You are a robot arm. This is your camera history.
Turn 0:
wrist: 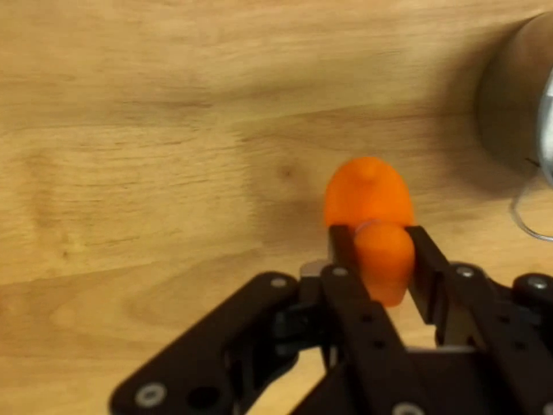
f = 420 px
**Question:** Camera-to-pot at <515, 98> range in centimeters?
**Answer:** 18 cm.

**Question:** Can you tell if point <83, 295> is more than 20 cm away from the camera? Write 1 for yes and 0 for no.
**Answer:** 1

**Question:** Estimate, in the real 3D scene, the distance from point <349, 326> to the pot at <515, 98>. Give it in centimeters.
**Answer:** 14 cm.

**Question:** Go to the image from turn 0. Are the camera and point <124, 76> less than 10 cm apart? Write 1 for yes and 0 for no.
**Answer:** 0

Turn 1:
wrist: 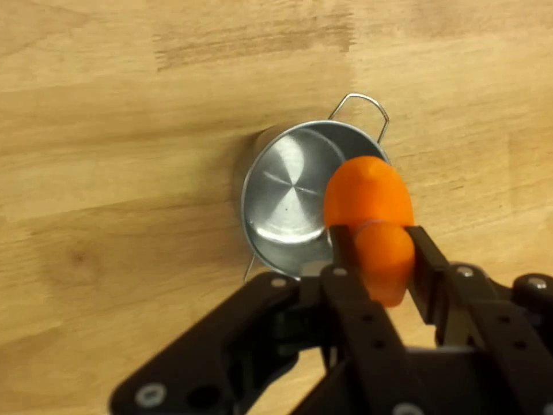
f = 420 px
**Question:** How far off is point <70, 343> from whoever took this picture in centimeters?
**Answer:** 30 cm.

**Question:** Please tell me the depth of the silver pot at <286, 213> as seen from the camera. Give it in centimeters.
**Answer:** 30 cm.

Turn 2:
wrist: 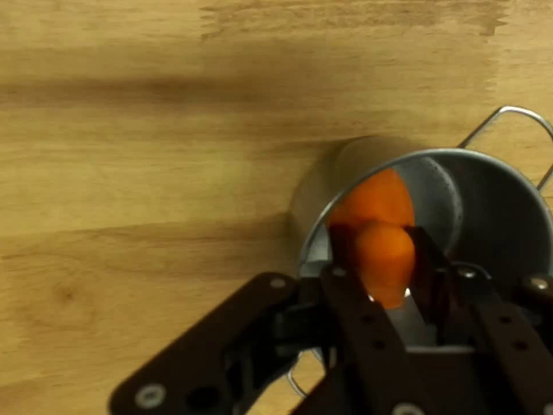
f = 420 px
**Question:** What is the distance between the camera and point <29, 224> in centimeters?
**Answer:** 19 cm.

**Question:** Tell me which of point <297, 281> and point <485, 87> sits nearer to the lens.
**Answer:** Point <297, 281>.

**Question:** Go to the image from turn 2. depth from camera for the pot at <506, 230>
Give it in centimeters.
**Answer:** 17 cm.

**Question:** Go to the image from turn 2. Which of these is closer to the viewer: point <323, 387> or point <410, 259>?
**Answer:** Point <323, 387>.

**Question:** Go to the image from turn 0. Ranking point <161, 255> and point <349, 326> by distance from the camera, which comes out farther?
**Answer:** Point <161, 255>.

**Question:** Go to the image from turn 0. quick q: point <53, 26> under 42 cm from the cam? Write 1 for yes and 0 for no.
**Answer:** 1

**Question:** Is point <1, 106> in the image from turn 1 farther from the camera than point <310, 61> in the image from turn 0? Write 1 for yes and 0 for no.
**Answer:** 1

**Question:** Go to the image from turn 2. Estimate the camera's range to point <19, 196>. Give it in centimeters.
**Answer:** 19 cm.

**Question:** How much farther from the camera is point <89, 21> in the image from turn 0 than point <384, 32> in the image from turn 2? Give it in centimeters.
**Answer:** 4 cm.

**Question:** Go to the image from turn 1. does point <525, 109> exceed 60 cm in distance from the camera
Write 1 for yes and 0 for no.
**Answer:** 0

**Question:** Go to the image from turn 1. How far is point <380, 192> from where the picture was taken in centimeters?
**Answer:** 17 cm.

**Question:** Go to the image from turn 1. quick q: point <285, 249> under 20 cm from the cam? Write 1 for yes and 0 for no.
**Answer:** 0

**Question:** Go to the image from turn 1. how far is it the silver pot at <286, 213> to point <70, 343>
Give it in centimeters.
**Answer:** 17 cm.

